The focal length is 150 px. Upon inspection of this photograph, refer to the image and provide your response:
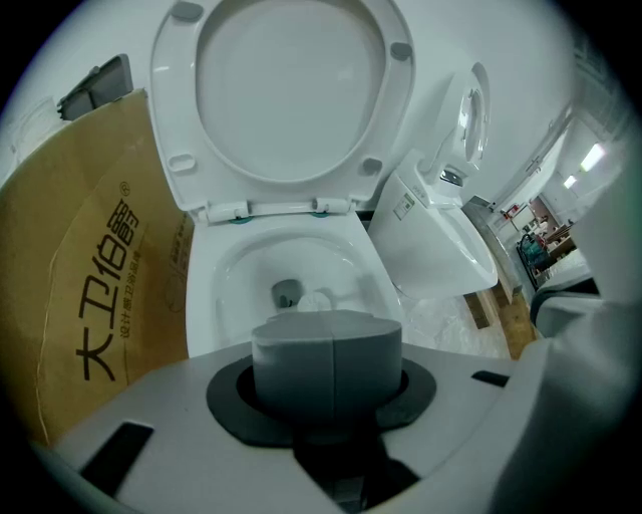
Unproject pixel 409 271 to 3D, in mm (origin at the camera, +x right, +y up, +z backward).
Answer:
(410, -60, -644)

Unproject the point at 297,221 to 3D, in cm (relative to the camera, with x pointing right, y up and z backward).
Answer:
(-4.9, 7.7, -30.7)

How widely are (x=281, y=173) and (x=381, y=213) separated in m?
0.606

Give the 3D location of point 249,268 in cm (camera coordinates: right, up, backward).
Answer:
(-15.7, -2.2, -31.3)

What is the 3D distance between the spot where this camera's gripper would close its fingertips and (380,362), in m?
0.050

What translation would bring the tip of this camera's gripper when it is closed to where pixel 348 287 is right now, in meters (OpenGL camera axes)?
(0.055, -0.014, -0.235)

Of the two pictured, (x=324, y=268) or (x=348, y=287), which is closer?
(x=348, y=287)

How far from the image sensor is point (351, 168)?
0.242 m

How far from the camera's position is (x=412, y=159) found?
1.618 ft

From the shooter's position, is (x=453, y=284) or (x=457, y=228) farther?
(x=457, y=228)

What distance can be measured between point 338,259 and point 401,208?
1.353 ft

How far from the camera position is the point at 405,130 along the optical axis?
469 mm

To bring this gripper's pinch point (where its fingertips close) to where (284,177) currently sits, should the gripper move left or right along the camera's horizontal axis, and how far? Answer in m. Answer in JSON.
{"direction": "left", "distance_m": 0.068}

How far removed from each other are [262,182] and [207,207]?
0.334 ft

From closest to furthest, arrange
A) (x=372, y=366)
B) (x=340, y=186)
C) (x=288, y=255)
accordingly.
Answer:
(x=372, y=366) → (x=340, y=186) → (x=288, y=255)

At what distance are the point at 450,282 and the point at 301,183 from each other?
64.1 centimetres

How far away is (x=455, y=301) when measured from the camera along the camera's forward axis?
0.810m

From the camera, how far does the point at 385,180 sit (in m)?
0.689

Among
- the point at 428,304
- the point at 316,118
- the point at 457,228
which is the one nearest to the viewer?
the point at 316,118

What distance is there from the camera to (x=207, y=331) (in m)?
0.169

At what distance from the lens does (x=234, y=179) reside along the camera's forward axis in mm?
198

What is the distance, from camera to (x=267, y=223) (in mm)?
286

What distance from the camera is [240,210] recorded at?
0.789 ft

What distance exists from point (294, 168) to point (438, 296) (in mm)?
764

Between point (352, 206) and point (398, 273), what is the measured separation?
543 millimetres

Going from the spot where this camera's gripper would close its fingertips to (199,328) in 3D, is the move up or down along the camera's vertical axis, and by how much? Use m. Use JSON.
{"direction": "down", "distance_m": 0.045}
